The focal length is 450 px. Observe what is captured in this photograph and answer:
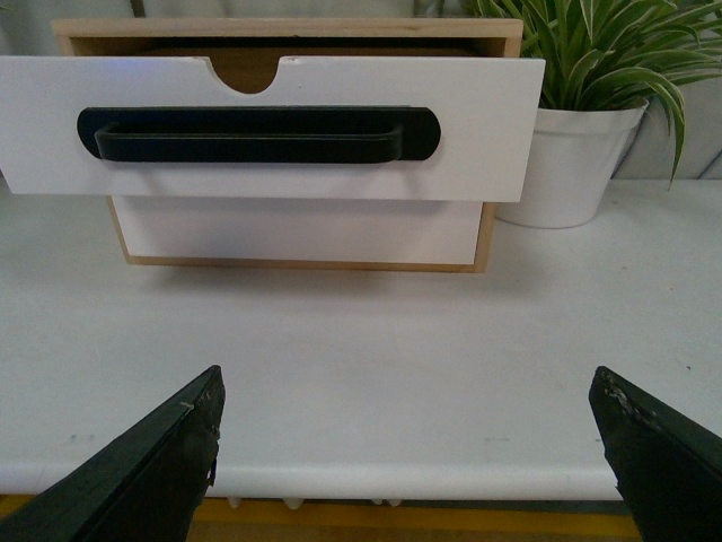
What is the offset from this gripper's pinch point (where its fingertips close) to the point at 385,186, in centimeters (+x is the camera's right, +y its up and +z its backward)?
(0.6, 7.6, -16.9)

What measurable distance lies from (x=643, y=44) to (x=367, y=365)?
395 millimetres

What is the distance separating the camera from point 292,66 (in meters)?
0.238

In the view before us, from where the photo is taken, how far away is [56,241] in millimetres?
488

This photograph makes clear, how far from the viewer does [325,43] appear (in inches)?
13.09

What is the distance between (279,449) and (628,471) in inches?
8.17

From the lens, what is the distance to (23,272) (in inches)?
16.91

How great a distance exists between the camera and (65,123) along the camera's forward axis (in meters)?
0.260

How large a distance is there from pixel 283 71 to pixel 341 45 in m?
0.115

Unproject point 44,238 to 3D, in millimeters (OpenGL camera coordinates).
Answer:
(-352, 42, -493)

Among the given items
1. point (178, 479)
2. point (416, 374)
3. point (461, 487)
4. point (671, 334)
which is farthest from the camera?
point (671, 334)

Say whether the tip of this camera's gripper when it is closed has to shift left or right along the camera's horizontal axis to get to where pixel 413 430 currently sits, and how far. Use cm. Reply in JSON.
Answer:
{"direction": "right", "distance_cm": 2.3}

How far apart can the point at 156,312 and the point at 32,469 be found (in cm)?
14.8

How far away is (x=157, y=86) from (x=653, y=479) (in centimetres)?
27.5

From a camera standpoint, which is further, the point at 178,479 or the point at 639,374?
the point at 639,374

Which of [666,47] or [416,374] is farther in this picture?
[666,47]

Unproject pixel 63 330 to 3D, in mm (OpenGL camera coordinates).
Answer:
(-237, -43, -354)

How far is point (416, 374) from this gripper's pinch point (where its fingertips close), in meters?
0.217

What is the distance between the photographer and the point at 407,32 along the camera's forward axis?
319mm

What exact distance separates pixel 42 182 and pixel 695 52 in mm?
547

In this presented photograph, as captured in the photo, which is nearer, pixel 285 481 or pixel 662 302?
pixel 285 481

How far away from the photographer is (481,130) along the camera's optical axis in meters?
0.250

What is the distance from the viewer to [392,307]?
37.9cm

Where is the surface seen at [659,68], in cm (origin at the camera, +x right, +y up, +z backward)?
(28.5, 19.9, -42.5)

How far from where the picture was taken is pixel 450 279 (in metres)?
0.415

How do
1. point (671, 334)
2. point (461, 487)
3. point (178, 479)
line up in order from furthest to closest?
1. point (671, 334)
2. point (461, 487)
3. point (178, 479)

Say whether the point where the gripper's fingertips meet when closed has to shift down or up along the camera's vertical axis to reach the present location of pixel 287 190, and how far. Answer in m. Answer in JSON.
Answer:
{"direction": "up", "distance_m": 0.075}
